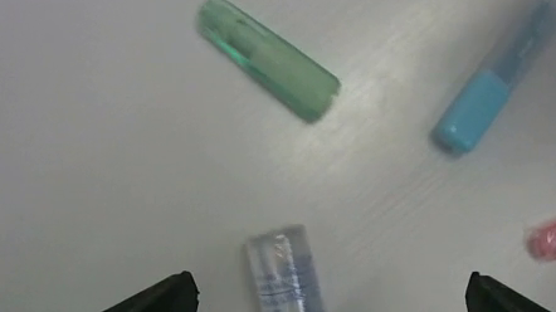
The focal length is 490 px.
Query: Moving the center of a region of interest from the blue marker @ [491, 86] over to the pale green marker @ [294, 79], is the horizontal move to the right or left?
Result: left
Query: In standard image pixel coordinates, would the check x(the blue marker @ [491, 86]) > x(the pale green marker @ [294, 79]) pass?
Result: yes
